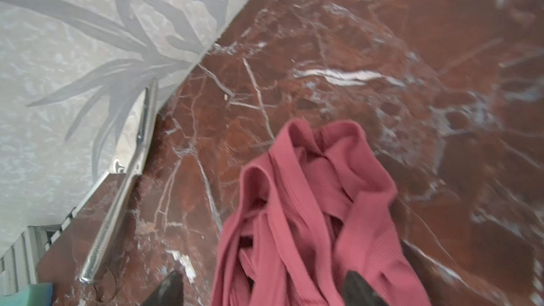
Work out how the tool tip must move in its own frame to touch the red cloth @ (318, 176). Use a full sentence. Using the gripper's own axes, the move from the fingertips to the red cloth @ (318, 176) is 5.7 centimeters right, 2.7 centimeters down and 11.8 centimeters forward.
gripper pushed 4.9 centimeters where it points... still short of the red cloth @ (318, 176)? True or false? True
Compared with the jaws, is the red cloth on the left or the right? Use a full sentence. Relative to the gripper, the red cloth is on the right.
